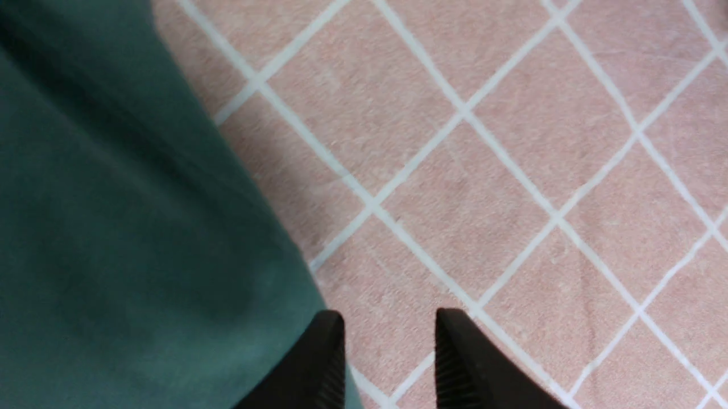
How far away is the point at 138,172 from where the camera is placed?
0.442 ft

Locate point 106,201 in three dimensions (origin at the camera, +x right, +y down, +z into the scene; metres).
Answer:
(-0.068, -0.003, 0.132)

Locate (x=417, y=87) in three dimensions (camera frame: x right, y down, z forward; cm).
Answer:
(1.2, -3.7, 15.3)

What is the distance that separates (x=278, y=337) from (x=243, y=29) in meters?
0.086

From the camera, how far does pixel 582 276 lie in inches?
6.85

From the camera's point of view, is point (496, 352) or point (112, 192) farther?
point (112, 192)

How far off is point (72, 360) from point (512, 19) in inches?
6.09

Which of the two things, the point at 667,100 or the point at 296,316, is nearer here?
the point at 296,316

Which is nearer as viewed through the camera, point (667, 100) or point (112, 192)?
point (112, 192)

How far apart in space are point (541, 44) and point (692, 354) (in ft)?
0.412

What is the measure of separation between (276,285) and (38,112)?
0.073 metres

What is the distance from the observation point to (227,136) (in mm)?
140

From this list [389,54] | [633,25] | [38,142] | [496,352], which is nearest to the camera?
[496,352]

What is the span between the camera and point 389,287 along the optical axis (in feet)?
0.511

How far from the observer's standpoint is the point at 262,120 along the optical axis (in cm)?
14.2

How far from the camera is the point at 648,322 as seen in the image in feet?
0.599

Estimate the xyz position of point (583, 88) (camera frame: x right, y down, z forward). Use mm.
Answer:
(67, -41, 168)

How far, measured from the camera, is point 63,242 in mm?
129

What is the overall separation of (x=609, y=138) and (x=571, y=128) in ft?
0.049

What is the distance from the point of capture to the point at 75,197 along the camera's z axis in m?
0.130

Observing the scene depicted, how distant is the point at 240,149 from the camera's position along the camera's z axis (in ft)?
0.464

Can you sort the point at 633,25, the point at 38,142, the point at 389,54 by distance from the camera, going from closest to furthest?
the point at 38,142 → the point at 389,54 → the point at 633,25
